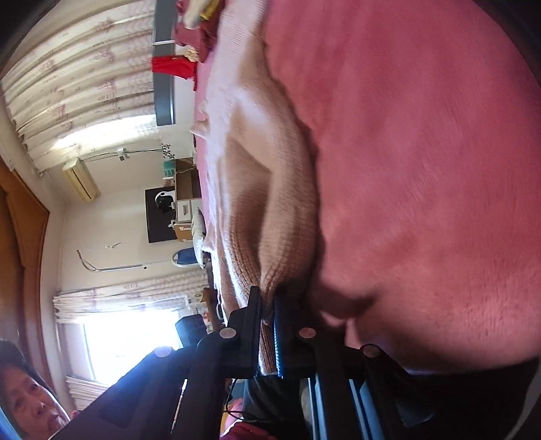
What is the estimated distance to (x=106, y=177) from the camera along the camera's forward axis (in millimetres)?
2117

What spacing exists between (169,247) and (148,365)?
260.7cm

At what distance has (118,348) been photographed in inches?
66.01

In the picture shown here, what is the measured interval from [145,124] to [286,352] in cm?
242.2

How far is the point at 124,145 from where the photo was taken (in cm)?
184.8

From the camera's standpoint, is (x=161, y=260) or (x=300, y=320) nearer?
(x=300, y=320)

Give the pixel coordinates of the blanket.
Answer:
[423, 169]

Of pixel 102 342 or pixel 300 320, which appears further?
pixel 102 342

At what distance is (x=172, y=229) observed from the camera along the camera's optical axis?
7.864 feet

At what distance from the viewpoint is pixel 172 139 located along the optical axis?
1.968m

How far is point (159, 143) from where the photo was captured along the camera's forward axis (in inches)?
80.50

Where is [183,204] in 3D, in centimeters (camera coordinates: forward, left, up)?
(222.3, 94.8, 37.8)

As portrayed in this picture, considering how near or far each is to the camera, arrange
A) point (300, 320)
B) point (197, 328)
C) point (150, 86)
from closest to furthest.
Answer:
1. point (300, 320)
2. point (197, 328)
3. point (150, 86)

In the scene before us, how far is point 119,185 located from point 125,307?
5.637ft

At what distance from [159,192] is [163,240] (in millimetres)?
618

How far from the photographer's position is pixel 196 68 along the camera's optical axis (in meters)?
1.170

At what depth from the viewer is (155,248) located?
2330 mm

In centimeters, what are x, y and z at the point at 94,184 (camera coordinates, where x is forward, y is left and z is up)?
(210.6, 243.3, 74.4)
